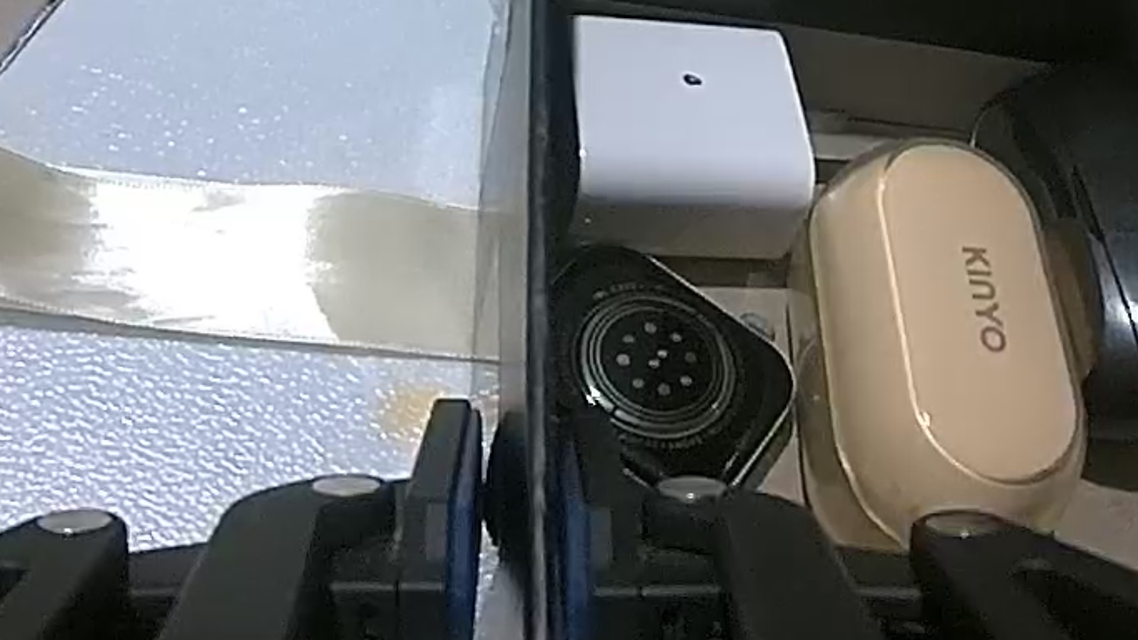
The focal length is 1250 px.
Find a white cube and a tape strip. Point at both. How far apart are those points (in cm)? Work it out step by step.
White cube: at (687, 120), depth ≈ 21.3 cm
Tape strip: at (145, 245), depth ≈ 21.0 cm
Offset in the image plane ≈ 9.7 cm
Depth offset = 21.3 - 21.0 = 0.3 cm
Straight-line distance = √(offset in the image plane² + depth offset²) = √(9.7² + 0.3²) = 9.7 cm
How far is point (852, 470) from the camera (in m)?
0.18
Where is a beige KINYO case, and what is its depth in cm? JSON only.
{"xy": [945, 345], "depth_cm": 17.7}
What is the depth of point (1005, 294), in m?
0.18
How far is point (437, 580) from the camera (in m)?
0.10
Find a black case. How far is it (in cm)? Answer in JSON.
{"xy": [1137, 237], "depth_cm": 20.4}
